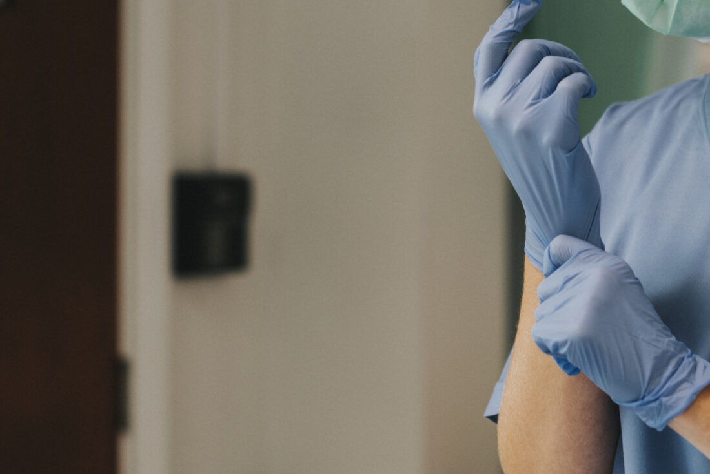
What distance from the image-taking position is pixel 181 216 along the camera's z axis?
7.83 ft

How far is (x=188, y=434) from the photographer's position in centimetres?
245

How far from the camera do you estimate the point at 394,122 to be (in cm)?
242

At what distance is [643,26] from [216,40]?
32.4 inches

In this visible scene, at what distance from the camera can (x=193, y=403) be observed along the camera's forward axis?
8.06ft

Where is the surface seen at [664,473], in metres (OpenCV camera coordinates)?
(0.25, 0.19, 1.06)

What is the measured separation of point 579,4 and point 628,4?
1.43m

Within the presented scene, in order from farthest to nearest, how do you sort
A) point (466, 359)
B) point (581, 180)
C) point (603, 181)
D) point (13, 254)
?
point (466, 359), point (13, 254), point (603, 181), point (581, 180)

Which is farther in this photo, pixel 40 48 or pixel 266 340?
pixel 266 340

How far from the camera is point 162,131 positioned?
2351mm

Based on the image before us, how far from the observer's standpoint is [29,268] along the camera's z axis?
2168mm

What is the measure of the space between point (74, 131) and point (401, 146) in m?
0.57

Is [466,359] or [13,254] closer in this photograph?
[13,254]

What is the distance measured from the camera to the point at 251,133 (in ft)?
8.29

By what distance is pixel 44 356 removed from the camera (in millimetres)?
2204

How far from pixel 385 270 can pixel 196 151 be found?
0.41 metres

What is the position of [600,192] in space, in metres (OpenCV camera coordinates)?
(0.21, -0.04, 1.11)

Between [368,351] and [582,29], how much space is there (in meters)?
0.75

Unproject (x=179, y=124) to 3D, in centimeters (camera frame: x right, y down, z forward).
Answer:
(-31, -20, 241)

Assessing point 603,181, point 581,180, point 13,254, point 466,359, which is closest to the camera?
point 581,180

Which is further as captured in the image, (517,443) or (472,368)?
(472,368)

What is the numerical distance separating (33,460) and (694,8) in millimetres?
1482

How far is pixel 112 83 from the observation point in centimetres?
230
